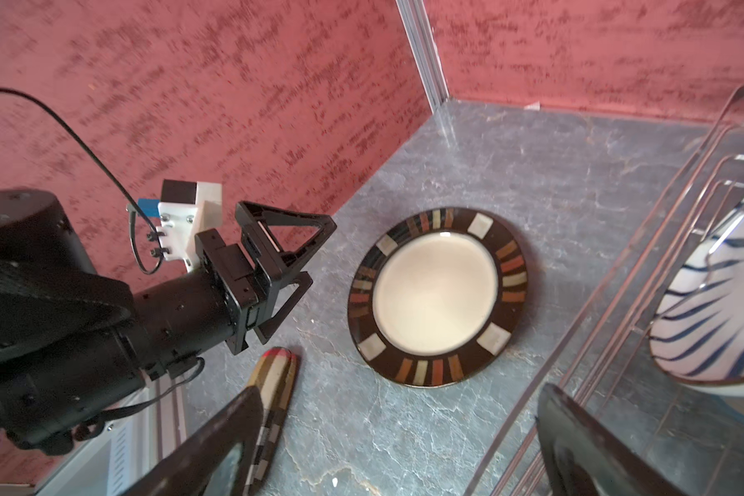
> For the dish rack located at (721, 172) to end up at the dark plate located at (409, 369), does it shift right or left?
Left
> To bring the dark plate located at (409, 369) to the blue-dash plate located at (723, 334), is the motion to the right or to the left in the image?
Right
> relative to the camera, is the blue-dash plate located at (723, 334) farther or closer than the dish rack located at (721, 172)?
Closer
